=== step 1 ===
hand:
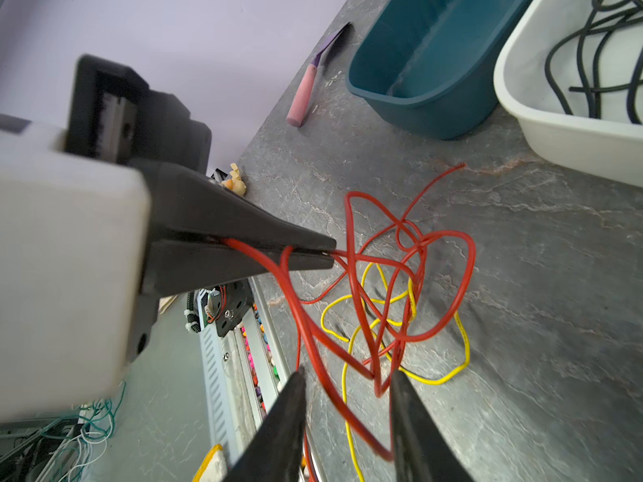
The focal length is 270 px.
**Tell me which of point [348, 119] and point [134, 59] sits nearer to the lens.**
point [348, 119]

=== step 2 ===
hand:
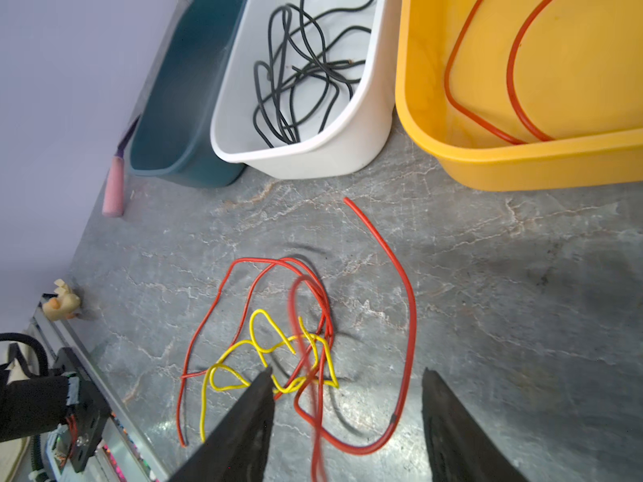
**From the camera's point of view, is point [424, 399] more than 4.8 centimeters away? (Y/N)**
Y

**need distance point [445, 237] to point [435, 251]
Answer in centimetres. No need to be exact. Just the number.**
1

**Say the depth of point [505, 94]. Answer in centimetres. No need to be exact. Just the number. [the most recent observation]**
17

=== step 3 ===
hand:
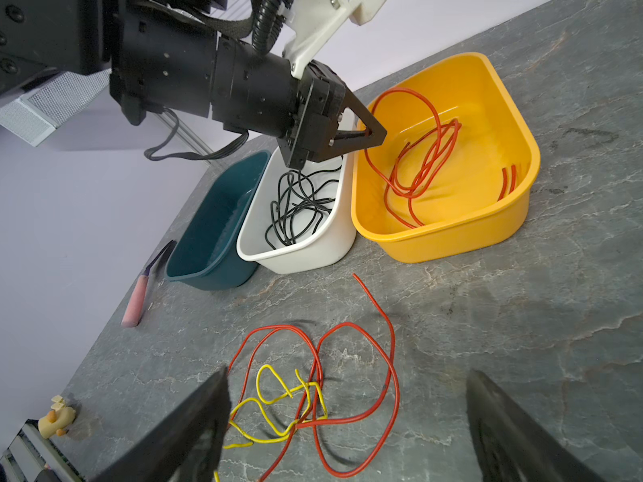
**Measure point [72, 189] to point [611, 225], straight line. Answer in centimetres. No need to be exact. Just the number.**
95

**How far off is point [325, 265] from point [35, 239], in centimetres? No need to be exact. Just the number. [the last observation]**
68

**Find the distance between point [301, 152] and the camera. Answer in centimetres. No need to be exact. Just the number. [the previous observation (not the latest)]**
18

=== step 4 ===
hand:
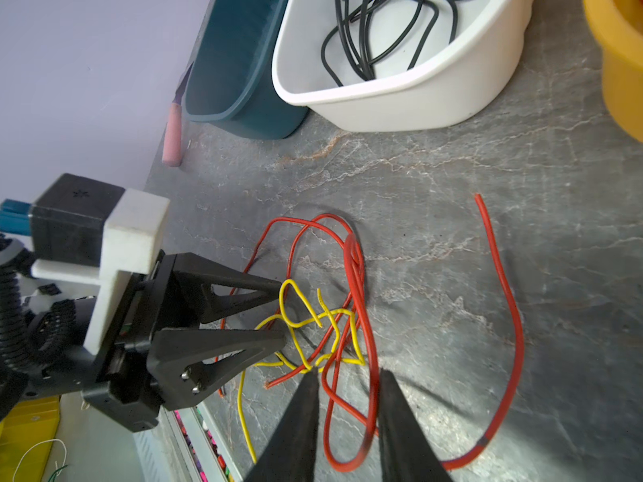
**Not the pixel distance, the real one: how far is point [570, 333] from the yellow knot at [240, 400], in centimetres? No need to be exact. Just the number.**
25

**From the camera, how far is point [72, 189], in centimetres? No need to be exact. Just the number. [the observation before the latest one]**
69

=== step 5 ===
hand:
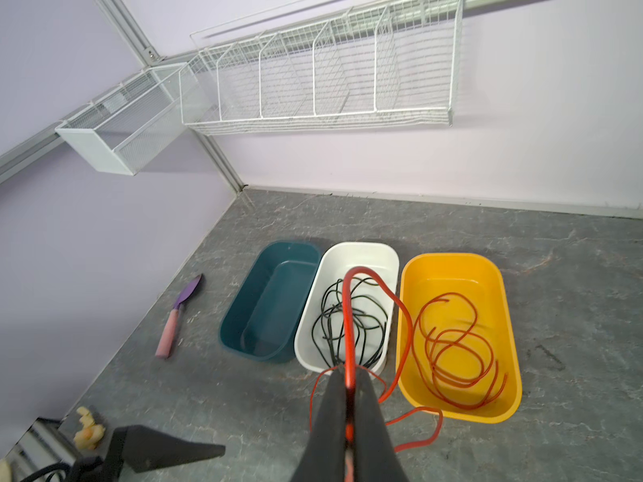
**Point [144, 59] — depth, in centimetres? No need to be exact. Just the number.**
72

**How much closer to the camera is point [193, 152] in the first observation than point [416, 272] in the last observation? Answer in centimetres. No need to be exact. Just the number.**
37

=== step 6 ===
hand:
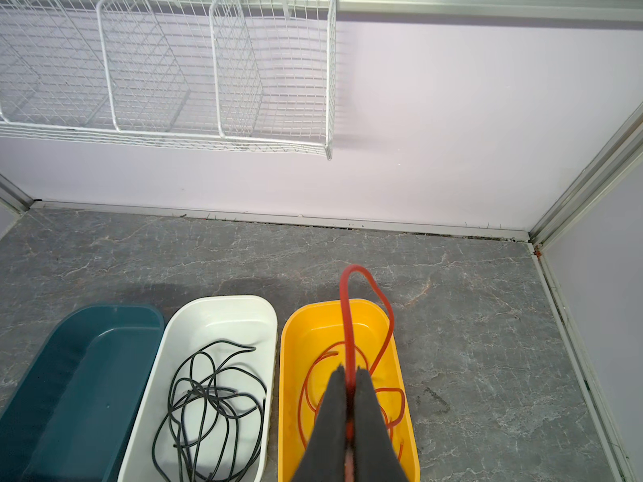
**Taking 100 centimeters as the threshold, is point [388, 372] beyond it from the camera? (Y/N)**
N

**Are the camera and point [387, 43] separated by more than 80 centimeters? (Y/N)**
N

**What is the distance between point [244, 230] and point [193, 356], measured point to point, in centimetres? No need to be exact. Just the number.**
24

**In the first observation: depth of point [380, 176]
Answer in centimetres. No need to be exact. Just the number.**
29

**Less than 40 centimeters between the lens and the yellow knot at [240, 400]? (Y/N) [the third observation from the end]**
Y

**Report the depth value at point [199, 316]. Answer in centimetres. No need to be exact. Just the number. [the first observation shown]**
47

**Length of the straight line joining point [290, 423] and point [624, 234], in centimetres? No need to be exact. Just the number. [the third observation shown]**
32

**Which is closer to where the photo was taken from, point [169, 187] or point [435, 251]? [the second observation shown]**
point [435, 251]

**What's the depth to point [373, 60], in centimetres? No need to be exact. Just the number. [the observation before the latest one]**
50

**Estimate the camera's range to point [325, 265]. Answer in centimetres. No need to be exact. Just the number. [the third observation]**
34

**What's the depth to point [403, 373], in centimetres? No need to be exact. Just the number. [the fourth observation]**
16

